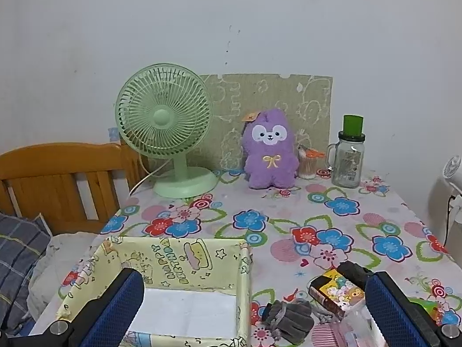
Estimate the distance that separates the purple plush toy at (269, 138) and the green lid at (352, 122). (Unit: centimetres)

21.7

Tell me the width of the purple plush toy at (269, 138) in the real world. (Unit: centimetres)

12.5

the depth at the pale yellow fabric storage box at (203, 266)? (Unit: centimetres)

34.2

